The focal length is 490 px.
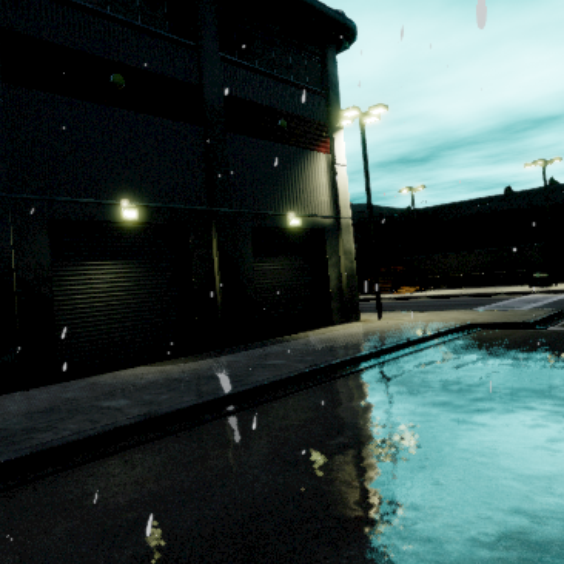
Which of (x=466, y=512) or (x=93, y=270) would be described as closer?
(x=466, y=512)

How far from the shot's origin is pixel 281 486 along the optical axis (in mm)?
6038

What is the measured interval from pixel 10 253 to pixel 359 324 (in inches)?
594

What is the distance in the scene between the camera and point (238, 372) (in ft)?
40.7

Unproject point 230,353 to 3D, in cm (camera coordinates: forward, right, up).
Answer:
(1584, -173, -230)

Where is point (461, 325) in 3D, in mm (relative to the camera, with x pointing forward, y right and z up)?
(19230, 6496, -1602)

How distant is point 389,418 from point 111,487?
468 centimetres

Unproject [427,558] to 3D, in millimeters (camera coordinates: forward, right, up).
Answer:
(4445, 1205, -2348)

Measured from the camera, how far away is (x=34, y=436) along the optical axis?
7.63 meters

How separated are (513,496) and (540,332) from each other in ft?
46.0

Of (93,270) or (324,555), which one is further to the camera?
(93,270)

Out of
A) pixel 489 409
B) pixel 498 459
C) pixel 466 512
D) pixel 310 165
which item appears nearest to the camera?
pixel 466 512

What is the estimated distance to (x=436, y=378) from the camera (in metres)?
11.6

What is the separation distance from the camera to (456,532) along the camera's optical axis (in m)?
4.87

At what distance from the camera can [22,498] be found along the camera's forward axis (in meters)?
5.92

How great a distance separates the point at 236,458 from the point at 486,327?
15.2m

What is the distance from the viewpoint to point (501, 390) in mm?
10174

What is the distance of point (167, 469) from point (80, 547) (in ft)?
6.69

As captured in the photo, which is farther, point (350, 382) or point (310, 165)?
point (310, 165)

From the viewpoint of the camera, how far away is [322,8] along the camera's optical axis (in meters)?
21.3

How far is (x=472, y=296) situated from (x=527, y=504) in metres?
36.9

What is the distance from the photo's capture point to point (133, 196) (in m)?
14.8

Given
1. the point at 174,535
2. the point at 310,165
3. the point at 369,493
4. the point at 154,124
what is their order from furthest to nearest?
1. the point at 310,165
2. the point at 154,124
3. the point at 369,493
4. the point at 174,535
